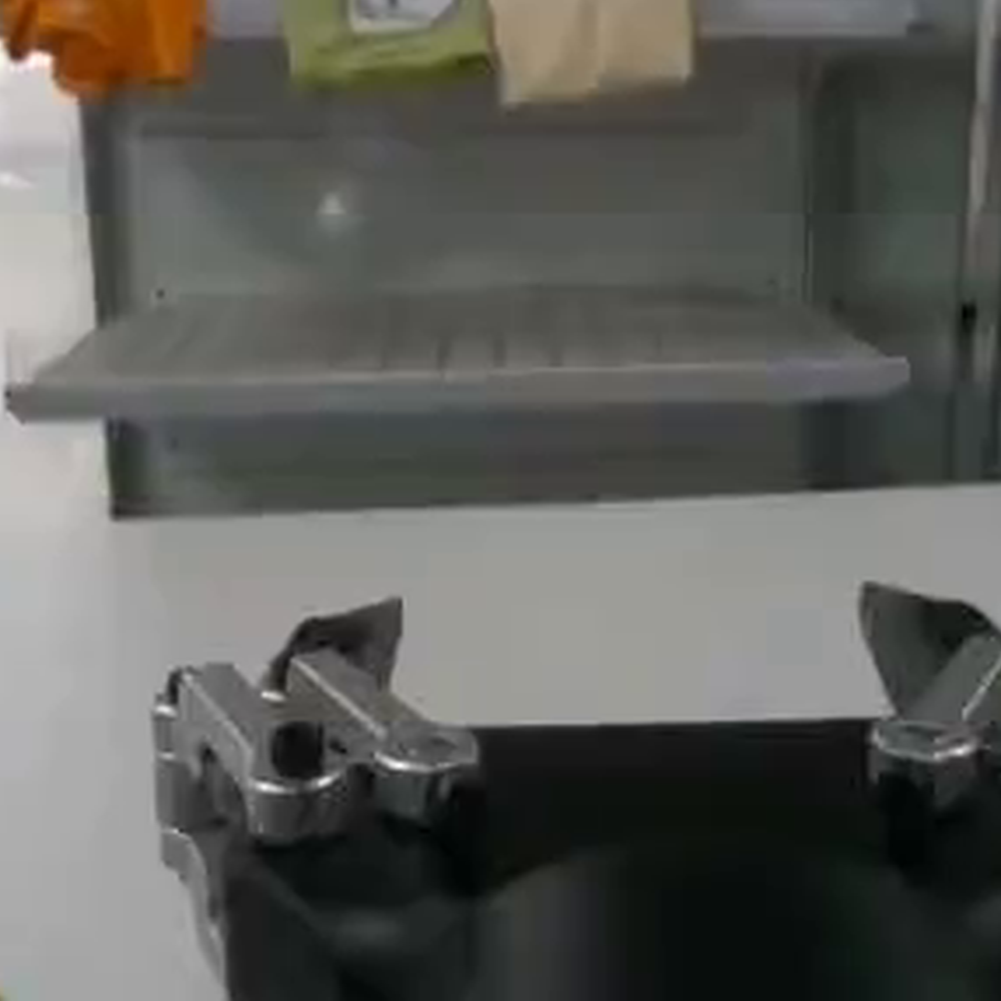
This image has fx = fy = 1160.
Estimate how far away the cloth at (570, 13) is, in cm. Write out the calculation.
Physical size ≈ 19.0 cm
Edges: (491, 20), (690, 4)
Apparent size = sqrt((690 - 491)^2 + (20 - 4)^2) = 200 px
Depth = focal length * physical size / apparent size = 1160 * 19.0 / 200 = 110.2 cm
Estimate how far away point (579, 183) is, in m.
1.50
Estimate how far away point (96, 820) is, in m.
0.37
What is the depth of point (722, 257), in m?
1.54
